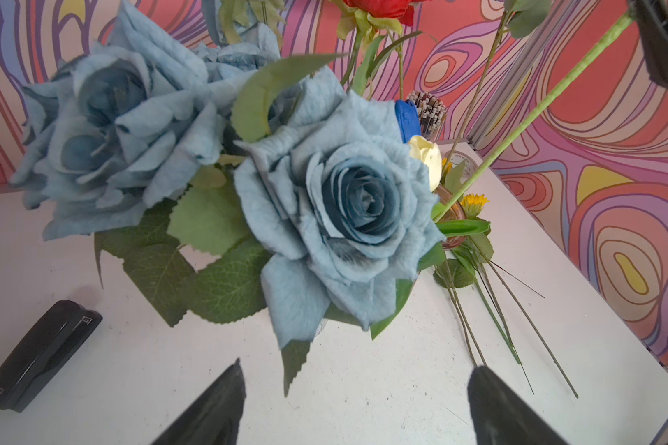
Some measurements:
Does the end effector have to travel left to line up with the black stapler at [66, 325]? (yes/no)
yes
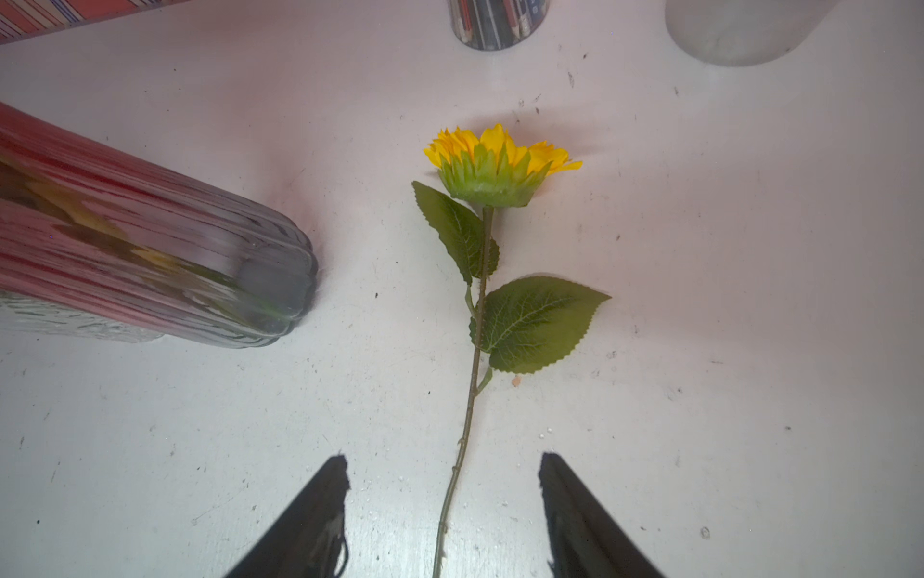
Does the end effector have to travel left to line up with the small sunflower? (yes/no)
no
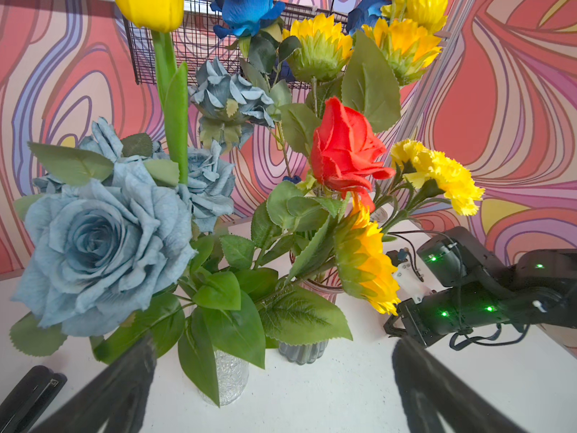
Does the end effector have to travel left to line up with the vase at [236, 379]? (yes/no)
yes
